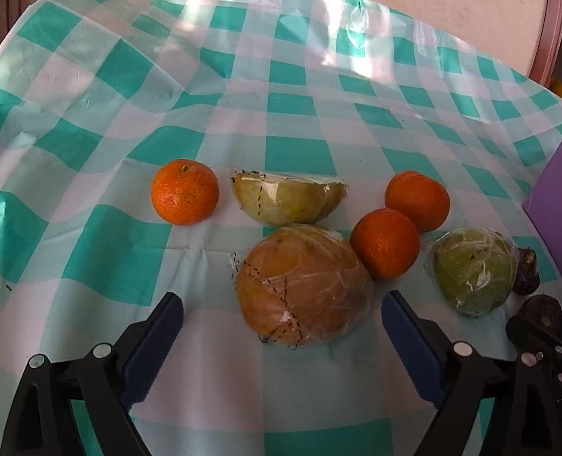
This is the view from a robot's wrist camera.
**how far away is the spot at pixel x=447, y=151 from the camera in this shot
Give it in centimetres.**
27.1 centimetres

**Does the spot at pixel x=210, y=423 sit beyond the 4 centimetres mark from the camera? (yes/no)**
yes

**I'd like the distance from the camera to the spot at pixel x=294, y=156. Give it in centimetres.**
21.7 centimetres

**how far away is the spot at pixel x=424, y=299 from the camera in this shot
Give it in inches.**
5.3 inches

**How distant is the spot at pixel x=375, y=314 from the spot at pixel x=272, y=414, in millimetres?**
72 millimetres

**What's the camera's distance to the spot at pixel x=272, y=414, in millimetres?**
92 millimetres

